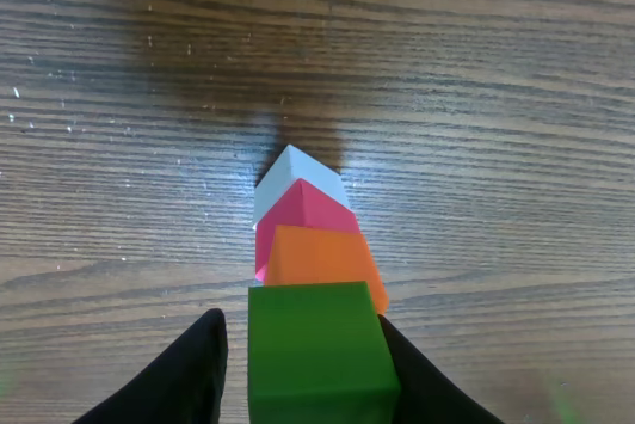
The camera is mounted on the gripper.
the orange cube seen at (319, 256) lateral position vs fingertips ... 0.5 centimeters to the right.
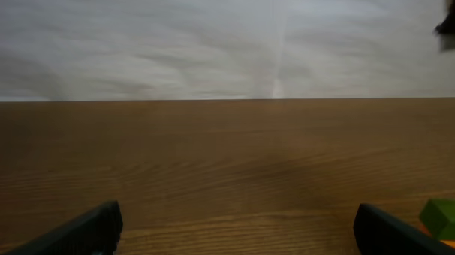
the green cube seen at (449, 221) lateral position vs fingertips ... 19.5 centimeters to the right.
